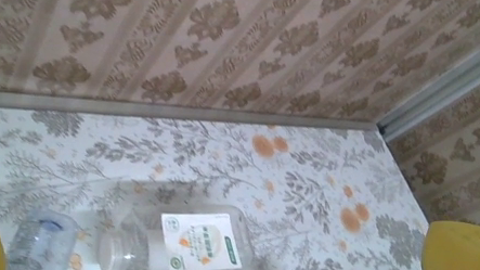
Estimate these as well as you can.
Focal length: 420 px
Operator: What is the depth gap between the gripper fingertips and the squarish bottle at <190, 240>, along the approach direction only? Answer in cm. Round it. Use a full sentence.
Robot: The gripper's remaining advance to be level with the squarish bottle at <190, 240> is 25 centimetres.
Operator: Say whether the arm needs to shift left or right to align with the squarish bottle at <190, 240>. Use a full sentence.
Robot: Relative to the end effector, the squarish bottle at <190, 240> falls on the left.
